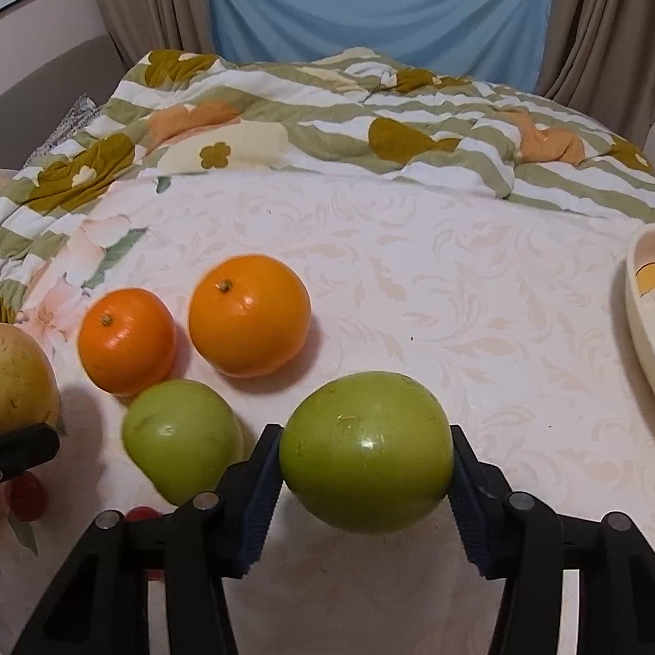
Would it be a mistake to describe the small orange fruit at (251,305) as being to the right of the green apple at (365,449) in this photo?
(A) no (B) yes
(B)
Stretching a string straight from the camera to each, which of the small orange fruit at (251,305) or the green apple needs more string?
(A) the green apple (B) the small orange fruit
(B)
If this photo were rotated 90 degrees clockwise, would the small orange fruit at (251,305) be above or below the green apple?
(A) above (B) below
(A)
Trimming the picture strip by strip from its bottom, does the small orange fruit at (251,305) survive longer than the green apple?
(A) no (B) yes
(B)
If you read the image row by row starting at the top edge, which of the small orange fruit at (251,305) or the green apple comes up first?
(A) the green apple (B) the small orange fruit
(B)
